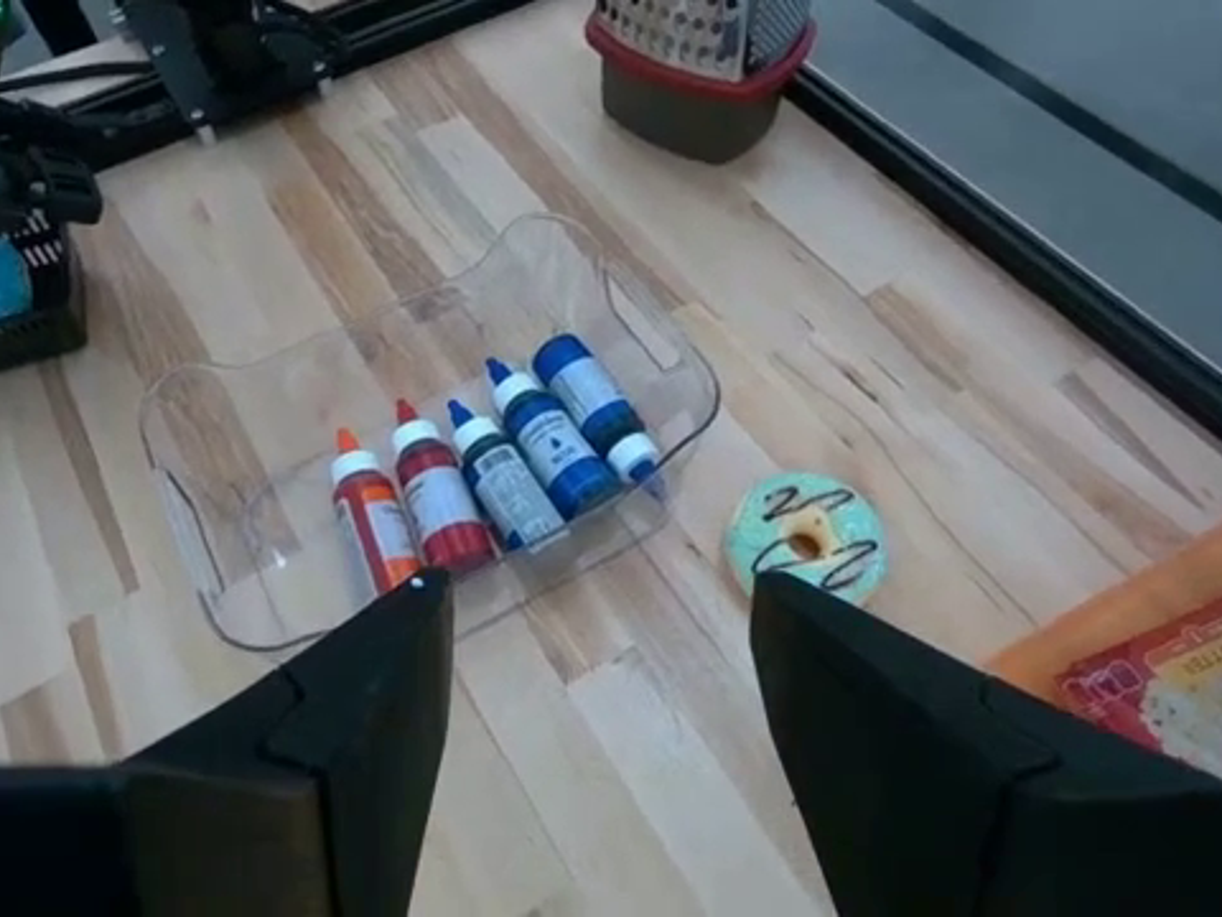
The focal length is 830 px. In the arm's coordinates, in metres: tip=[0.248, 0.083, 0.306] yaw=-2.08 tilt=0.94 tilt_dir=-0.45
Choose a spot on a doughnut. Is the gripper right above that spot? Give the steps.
Doughnut: pixel (808, 533)
Where the gripper would land: (610, 881)
Error right in the image: about 0.113 m
Error up in the image: about 0.162 m
Image right, in the arm's axes = (cos(yaw), sin(yaw)) = (cos(-2.08), sin(-2.08)) = (-0.487, -0.873)
Image up, in the arm's axes = (-sin(yaw), cos(yaw)) = (0.873, -0.487)
Move = error right * image right + error up * image up = 0.113 * (-0.487, -0.873) + 0.162 * (0.873, -0.487) = (0.086, -0.178) m
Target = tip + move = (0.248, 0.083) + (0.086, -0.178) = (0.334, -0.095) m
Distance to move = sqrt(0.086^2 + (-0.178)^2) = 0.198 m
Lined up (within 0.02 m)? 0.198 >= 0.02, so no
